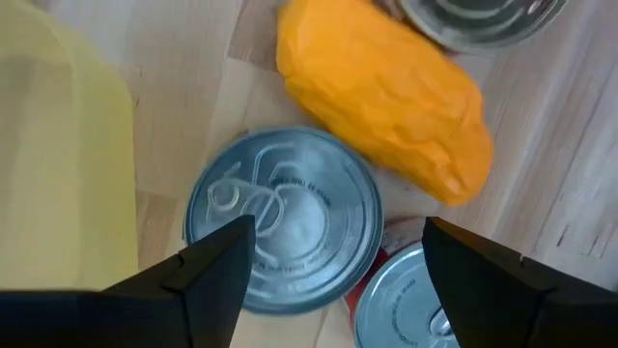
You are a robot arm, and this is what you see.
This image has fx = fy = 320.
Operator: how far is the can @ <280, 217> in front of gripper along the direction its pointing
Measure in m.
Robot: around 0.028 m
Operator: In order to align with the can @ <280, 217>, should the arm translate left or right?
Robot: left
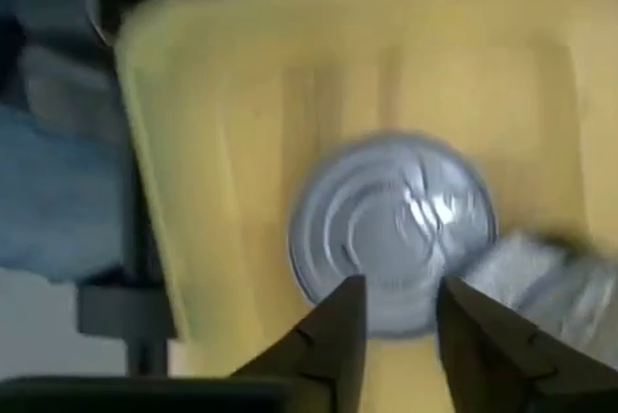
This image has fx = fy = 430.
Operator: how far is the upright can @ <392, 232> in front of gripper along the direction its pointing
Measure in m.
Robot: around 0.059 m
